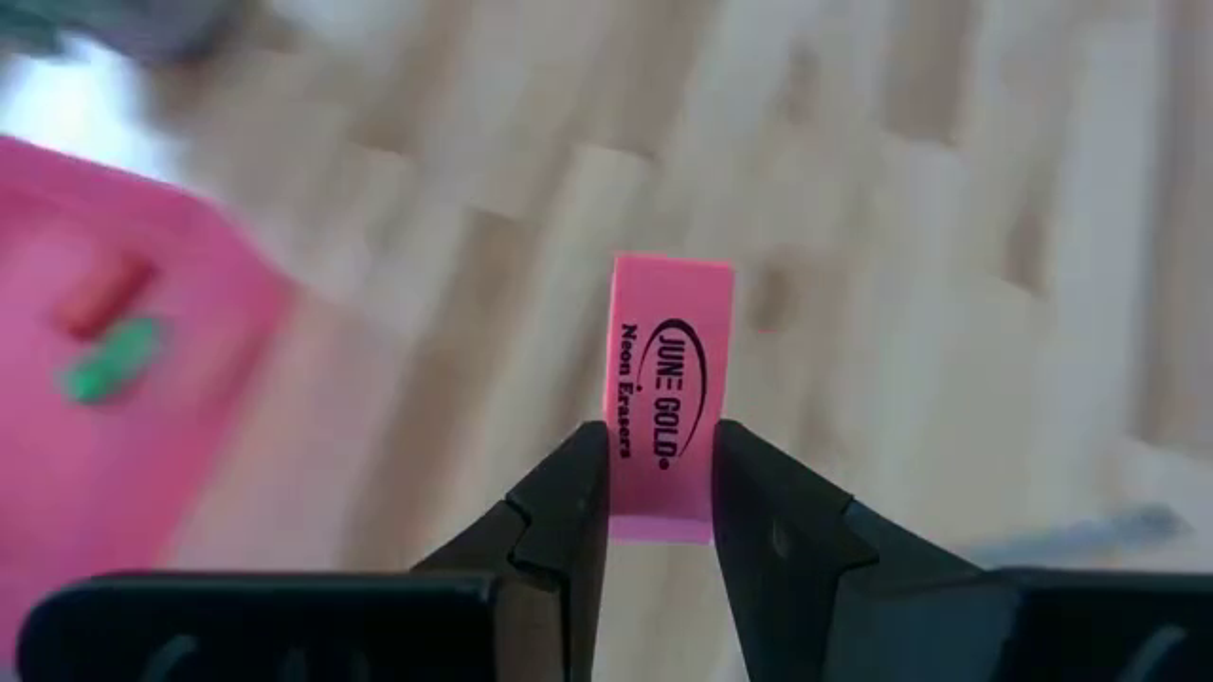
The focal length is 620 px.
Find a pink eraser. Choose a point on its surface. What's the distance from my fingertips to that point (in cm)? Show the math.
Where the fingertips would meet: at (667, 453), depth ≈ 11.0 cm
Pink eraser: at (669, 391), depth ≈ 10.3 cm
Forward = object depth - fingertip depth = 10.3 - 11.0 = -0.7 cm
Right of the fingertips ≈ 0.0 cm
Down from the fingertips ≈ -1.2 cm
Total distance = √(forward² + right² + down²) = √((-0.7)² + 0.0² + (-1.2)²) = 1.4 cm
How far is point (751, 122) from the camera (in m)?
0.311
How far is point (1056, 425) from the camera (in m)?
0.257
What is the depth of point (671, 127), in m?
0.313
